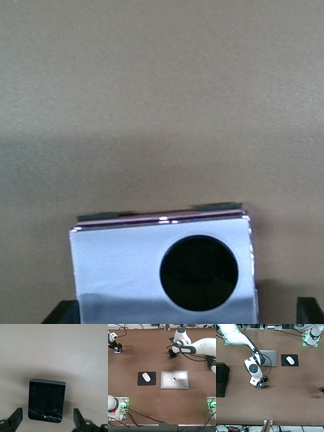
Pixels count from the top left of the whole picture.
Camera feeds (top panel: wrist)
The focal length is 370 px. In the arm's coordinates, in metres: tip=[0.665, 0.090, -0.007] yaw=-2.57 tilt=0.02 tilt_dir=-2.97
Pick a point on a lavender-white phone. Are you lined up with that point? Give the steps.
Lavender-white phone: at (165, 309)
Where the gripper would land: (190, 305)
Error right in the picture ≈ -0.010 m
Error up in the picture ≈ 0.005 m
Picture right, in the arm's axes = (cos(yaw), sin(yaw)) = (cos(-2.57), sin(-2.57)) = (-0.841, -0.541)
Picture up, in the arm's axes = (-sin(yaw), cos(yaw)) = (0.541, -0.841)
Move = error right * picture right + error up * picture up = -0.010 * (-0.841, -0.541) + 0.005 * (0.541, -0.841) = (0.011, 0.001) m
New position = tip + move = (0.665, 0.090) + (0.011, 0.001) = (0.676, 0.091) m
Distance to move = sqrt(0.011^2 + 0.001^2) = 0.011 m
Lined up (within 0.02 m)? 0.011 < 0.02, so yes
